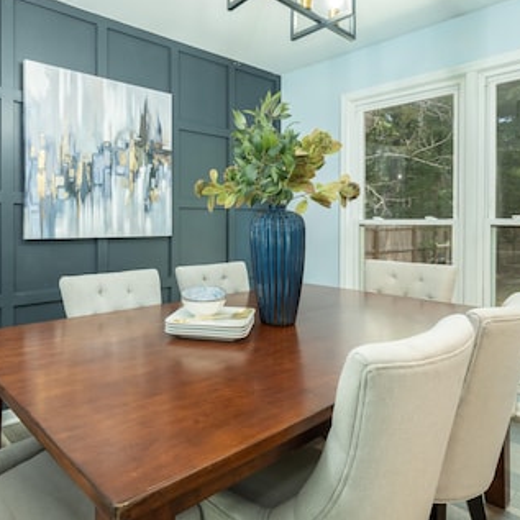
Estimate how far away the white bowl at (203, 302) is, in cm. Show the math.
Edges: (181, 301), (225, 301)
Real span ≈ 15.1 cm
Span in pixels = 225 - 181 = 44 px
Focal length ≈ 430 px
Depth = focal length × real span / span in pixels = 430 × 15.1 / 44 = 147.6 cm
